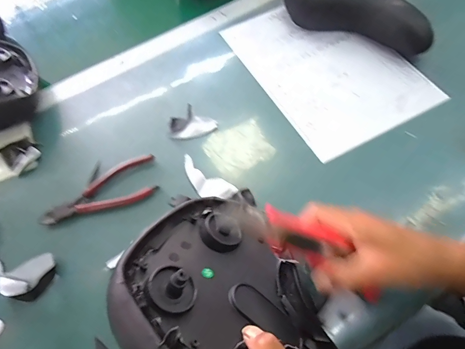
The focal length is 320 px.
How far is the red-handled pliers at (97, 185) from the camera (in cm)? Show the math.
Edge pixels: (45, 226), (156, 185)
Physical span across the view ≈ 15.3 cm
Span in pixels = √((156 - 45)² + (226 - 185)²) = 118 px
Distance = focal length × physical span / span in pixels = 320 × 15.3 / 118 = 41.5 cm
